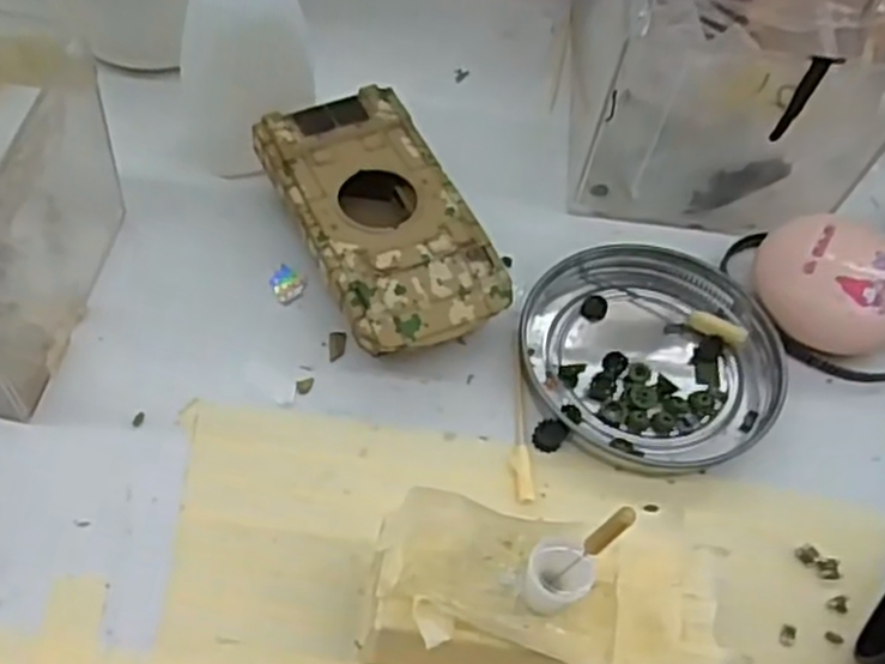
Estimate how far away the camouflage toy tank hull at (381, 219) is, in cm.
28.2
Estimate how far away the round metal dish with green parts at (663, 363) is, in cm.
27.4
